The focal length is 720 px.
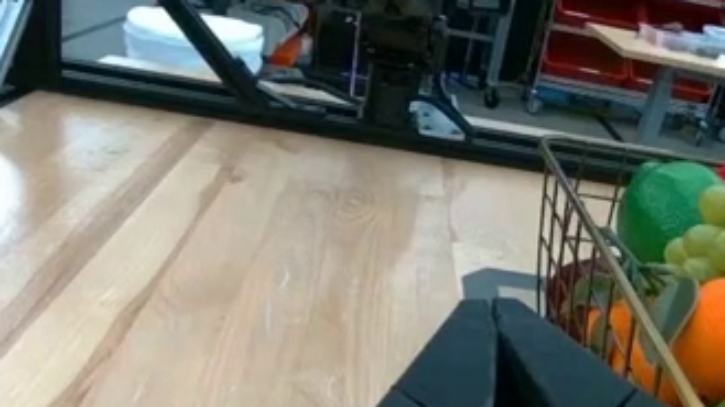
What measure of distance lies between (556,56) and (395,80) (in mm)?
3936

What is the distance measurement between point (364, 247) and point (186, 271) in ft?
0.431

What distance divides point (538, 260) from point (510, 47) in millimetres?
4214

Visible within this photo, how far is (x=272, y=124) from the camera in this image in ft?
2.463

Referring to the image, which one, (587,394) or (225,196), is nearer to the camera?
(587,394)

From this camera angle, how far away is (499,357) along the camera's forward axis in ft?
0.276

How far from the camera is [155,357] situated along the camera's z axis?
0.374 meters

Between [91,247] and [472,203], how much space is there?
0.326 m

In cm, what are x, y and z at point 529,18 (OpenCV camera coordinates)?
(106.4, -117.0, 443.5)

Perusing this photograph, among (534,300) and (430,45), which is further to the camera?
(430,45)

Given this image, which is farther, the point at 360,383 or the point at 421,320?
the point at 421,320

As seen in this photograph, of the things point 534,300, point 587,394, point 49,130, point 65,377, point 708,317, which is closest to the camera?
point 587,394

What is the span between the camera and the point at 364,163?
0.697 metres

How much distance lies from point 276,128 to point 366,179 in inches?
5.72

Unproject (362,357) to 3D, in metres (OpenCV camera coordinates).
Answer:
(0.001, 0.086, 0.398)

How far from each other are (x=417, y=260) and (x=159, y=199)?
0.203 m

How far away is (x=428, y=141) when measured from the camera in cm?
75.1

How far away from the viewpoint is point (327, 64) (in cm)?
384.7

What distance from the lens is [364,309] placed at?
0.446 m

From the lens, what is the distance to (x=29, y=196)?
0.523 metres

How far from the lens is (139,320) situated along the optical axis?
40.4 cm

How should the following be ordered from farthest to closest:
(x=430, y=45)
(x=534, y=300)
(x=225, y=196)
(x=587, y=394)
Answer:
(x=430, y=45) → (x=225, y=196) → (x=534, y=300) → (x=587, y=394)

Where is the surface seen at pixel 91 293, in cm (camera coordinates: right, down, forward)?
(-15.4, 5.2, 42.0)
